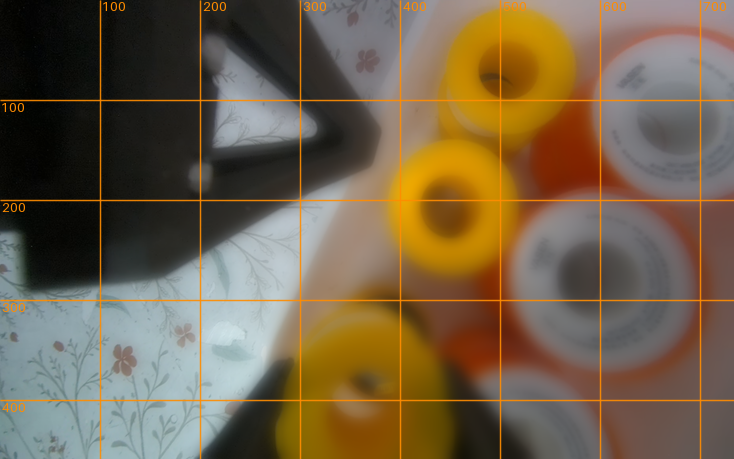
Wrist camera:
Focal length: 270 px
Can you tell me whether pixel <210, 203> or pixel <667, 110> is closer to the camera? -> Pixel <210, 203>.
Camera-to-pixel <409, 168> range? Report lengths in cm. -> 12.5 cm.
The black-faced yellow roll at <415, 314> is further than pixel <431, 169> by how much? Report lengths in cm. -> 2.2 cm.
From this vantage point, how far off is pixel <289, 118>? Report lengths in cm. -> 18.3 cm.
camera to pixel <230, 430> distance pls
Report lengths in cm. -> 6.5 cm.
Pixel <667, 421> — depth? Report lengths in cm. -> 14.9 cm.
